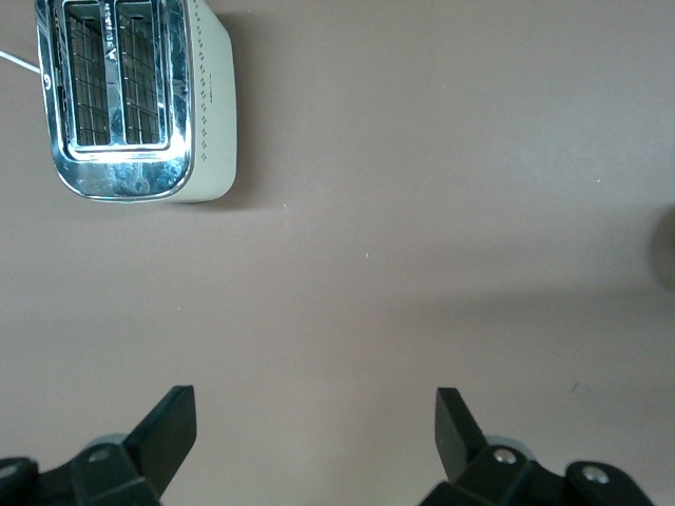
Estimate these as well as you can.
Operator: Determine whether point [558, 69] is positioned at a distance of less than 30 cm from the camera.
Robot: no
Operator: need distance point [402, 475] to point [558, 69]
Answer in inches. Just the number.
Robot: 25.3
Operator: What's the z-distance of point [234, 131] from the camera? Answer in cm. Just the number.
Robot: 54.3
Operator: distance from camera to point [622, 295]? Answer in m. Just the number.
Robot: 0.593
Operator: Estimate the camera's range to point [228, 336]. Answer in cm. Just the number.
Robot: 62.4
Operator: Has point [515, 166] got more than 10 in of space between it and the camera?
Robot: yes
